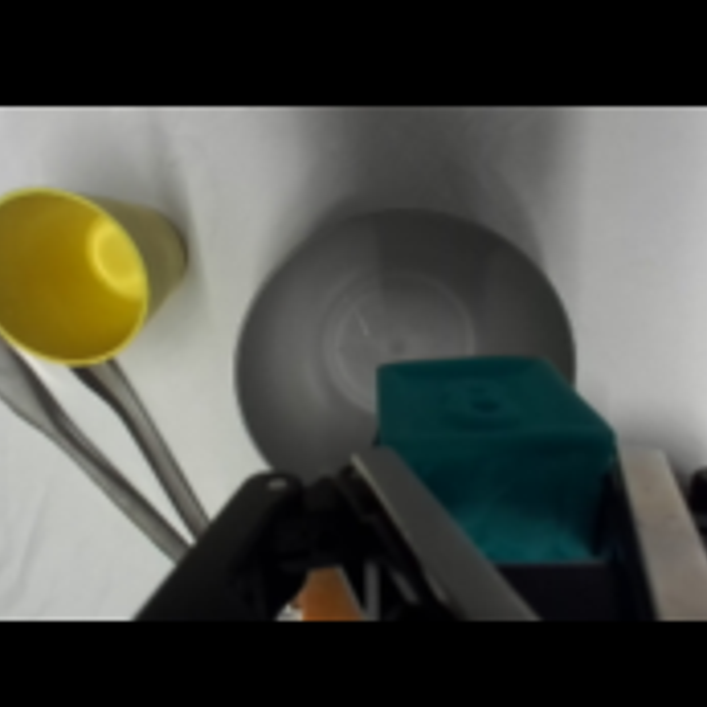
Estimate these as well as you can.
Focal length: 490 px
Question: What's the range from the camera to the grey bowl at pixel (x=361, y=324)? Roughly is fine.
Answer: 0.30 meters.

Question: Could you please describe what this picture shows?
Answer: A gripper holds a teal block near a grey bowl on a white surface, with a yellow cup and two grey handles off to the left.

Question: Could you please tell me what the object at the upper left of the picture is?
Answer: It is a yellow cup lying on its side.

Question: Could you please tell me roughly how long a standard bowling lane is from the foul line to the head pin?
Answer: About 18 metres (60 feet)

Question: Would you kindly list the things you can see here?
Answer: Yellow cup, grey bowl, teal block, two grey handles, gripper, something orange

